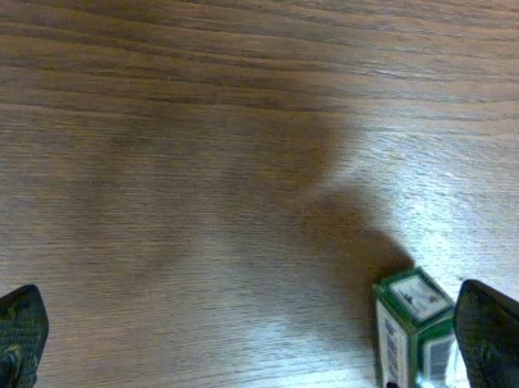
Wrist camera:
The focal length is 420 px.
the green box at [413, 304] offset left or right of the jaws (inches) ... right 2.8
remaining stroke from fingertips to the green box (inches) ... 2.6
